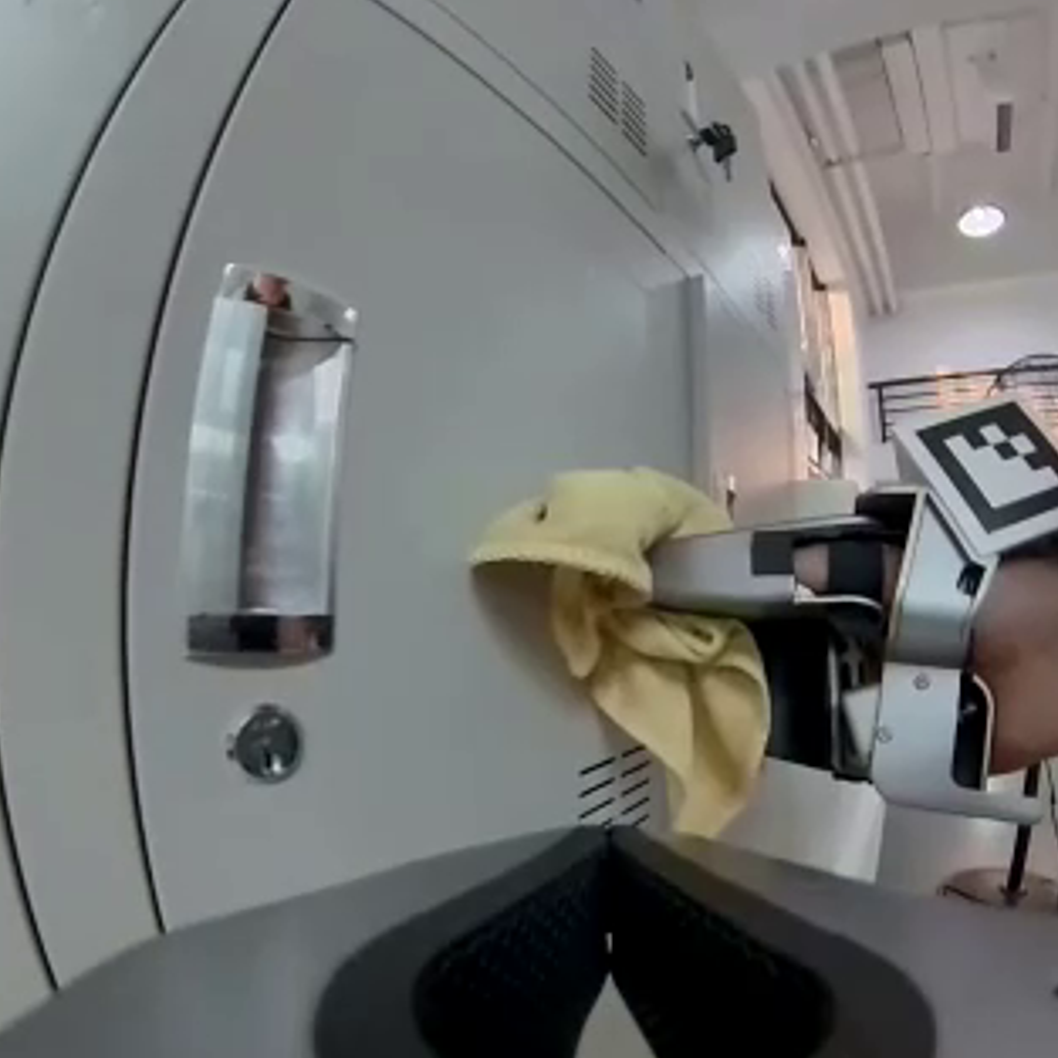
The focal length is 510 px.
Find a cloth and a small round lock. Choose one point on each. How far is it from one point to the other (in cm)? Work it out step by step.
Cloth: at (677, 681), depth ~ 22.4 cm
Small round lock: at (265, 748), depth ~ 12.2 cm
Gap across the image ~ 12.6 cm
Depth gap = 22.4 - 12.2 = 10.2 cm
Total distance = sqrt(gap across the image**2 + depth gap**2) = sqrt(12.6**2 + 10.2**2) = 16.2 cm
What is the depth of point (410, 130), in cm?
15.2
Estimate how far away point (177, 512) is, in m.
0.105
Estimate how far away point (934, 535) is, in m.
0.156
